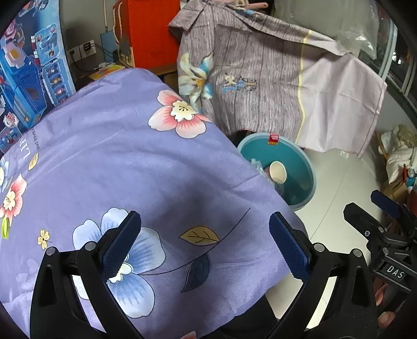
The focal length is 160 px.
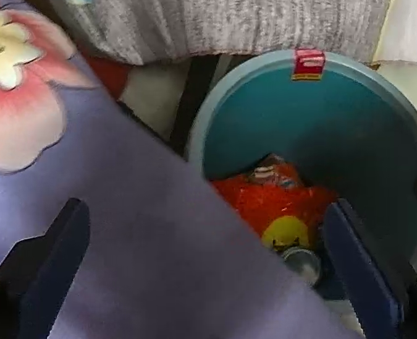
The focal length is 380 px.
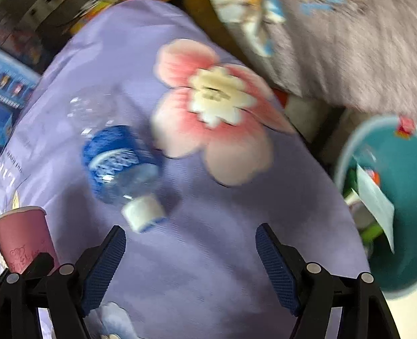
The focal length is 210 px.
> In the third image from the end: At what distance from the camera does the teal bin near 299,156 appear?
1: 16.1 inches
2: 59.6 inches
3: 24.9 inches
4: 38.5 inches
1: 16.1 inches
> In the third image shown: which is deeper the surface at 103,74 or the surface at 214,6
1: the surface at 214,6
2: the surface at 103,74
1: the surface at 214,6
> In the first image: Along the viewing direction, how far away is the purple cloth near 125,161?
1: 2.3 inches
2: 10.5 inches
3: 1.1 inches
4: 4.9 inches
2: 10.5 inches
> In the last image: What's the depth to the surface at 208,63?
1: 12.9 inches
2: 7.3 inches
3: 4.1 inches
2: 7.3 inches
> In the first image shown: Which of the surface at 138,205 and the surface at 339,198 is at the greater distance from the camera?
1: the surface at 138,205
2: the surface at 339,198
2: the surface at 339,198
